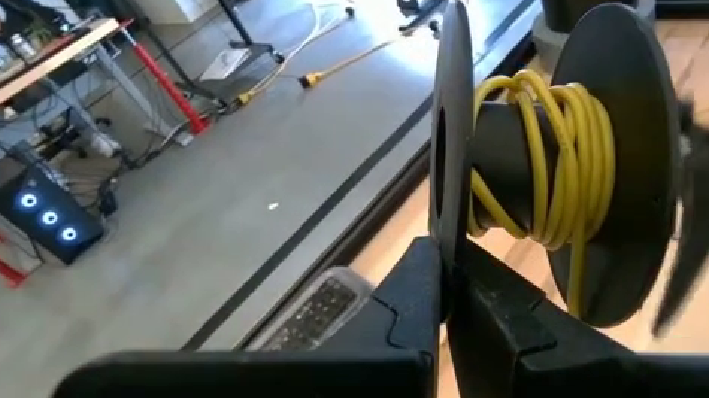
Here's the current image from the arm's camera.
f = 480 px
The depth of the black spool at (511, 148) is 4.4 inches.
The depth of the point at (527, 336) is 2.4 inches.
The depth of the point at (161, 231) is 89.9 inches.
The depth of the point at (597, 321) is 4.3 inches.
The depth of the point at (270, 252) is 71.9 inches.
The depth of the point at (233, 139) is 104.4 inches.
